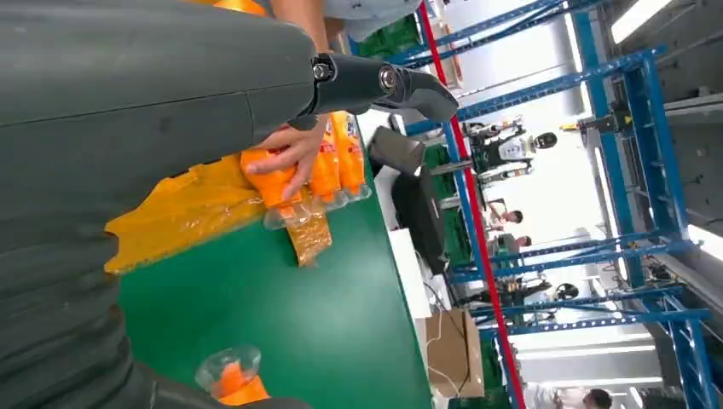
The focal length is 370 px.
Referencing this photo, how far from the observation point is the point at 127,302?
0.314 metres

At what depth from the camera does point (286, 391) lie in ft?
1.548

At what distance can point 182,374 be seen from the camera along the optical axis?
0.344m
